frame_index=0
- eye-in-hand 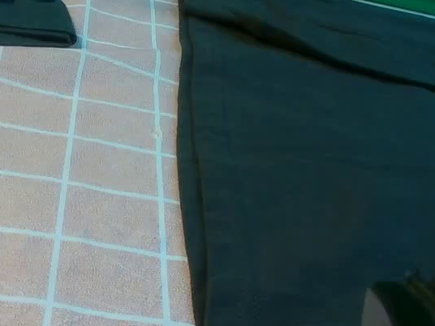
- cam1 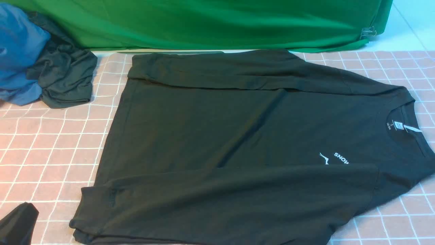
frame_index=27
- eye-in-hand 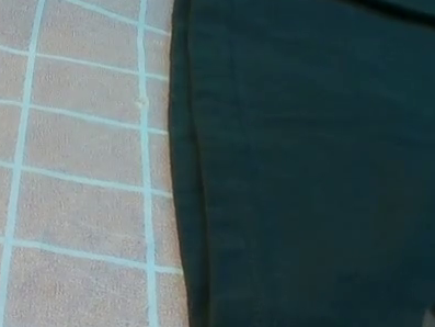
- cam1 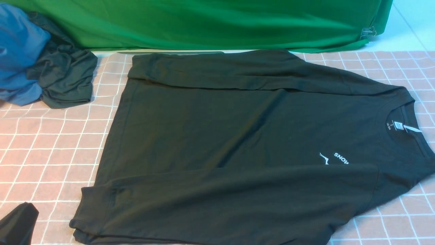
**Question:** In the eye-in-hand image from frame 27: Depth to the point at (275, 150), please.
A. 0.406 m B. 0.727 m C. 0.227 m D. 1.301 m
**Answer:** A. 0.406 m

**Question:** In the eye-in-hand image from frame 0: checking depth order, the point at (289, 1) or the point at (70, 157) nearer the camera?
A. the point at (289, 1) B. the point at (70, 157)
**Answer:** B. the point at (70, 157)

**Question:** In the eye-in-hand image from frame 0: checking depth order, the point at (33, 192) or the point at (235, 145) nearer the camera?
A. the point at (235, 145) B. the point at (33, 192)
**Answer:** B. the point at (33, 192)

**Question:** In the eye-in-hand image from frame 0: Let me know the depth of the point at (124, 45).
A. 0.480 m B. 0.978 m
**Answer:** A. 0.480 m

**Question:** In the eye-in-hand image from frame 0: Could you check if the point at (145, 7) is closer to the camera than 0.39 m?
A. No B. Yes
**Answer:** A. No

